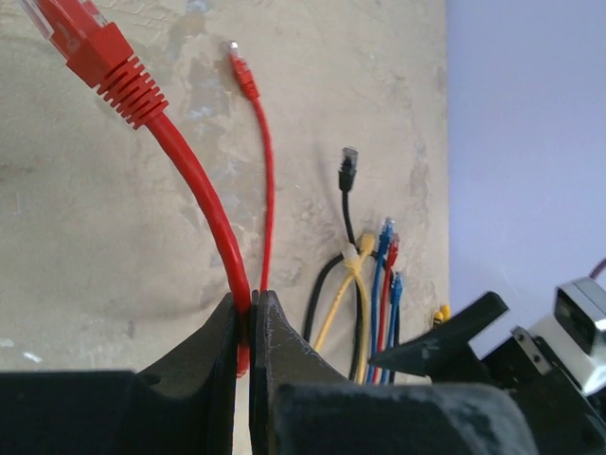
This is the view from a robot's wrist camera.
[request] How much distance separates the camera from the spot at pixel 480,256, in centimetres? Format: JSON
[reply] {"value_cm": 74.9}
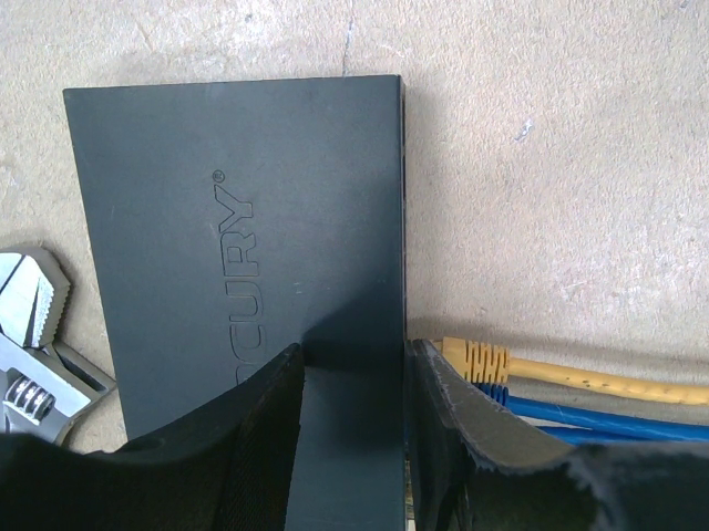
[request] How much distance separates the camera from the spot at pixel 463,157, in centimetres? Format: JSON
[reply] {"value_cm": 15.1}
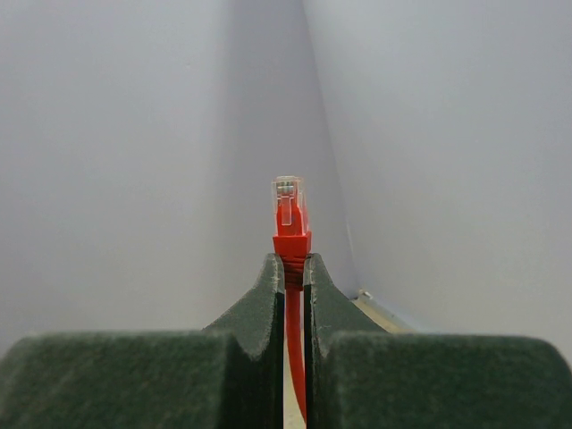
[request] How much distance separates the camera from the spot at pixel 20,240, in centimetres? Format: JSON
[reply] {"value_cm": 73.2}
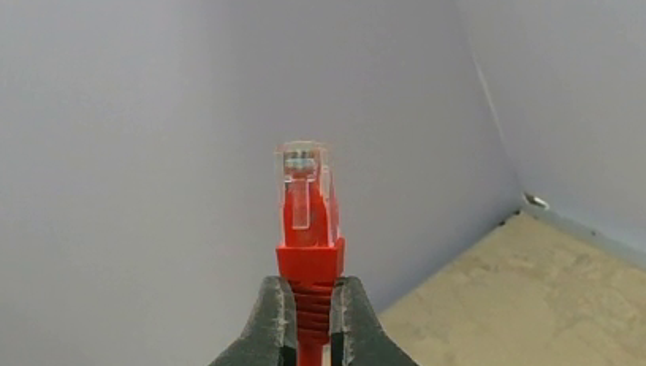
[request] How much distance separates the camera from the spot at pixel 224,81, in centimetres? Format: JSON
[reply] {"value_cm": 82.3}
